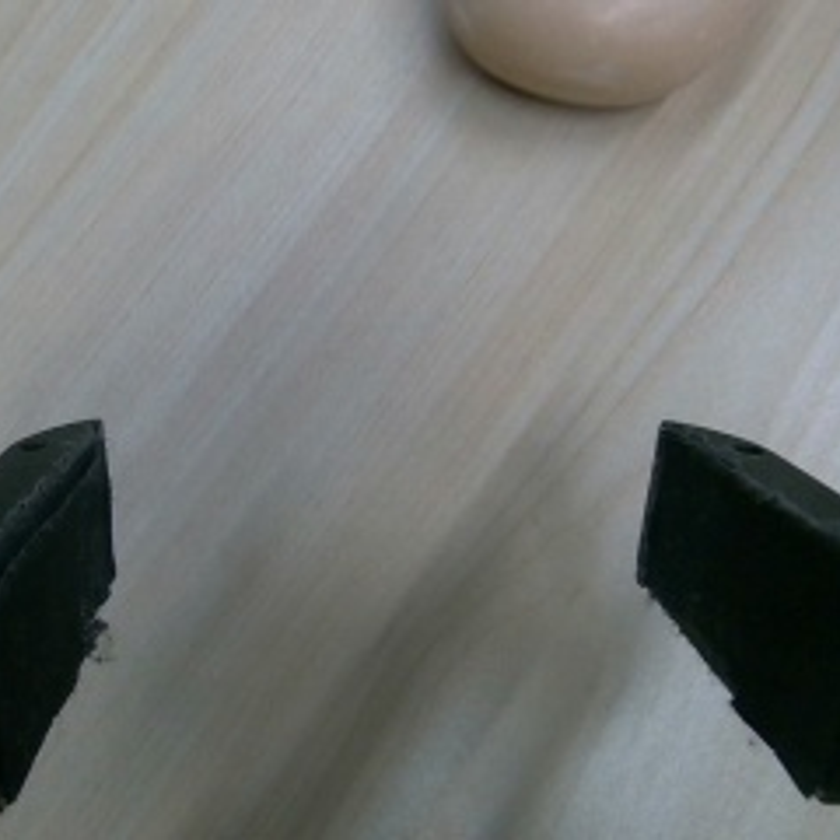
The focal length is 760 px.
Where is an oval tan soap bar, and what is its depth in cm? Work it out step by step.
Position in the image: (603, 54)
Edges: (470, 54), (715, 54)
Span in the image = 715 - 470 = 245 px
Physical span ≈ 4.1 cm
Depth = focal length × physical span / span in the image = 760 × 4.1 / 245 = 12.7 cm
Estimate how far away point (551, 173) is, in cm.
14.1
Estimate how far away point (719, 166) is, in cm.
13.9
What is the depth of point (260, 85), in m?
0.150
